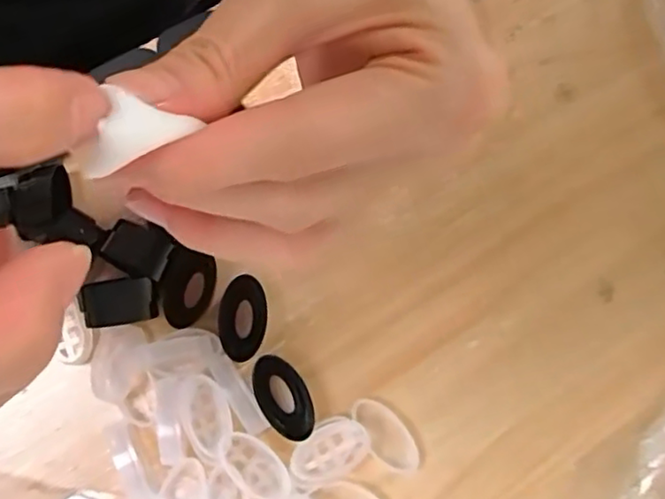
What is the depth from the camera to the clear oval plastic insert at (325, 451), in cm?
25.2
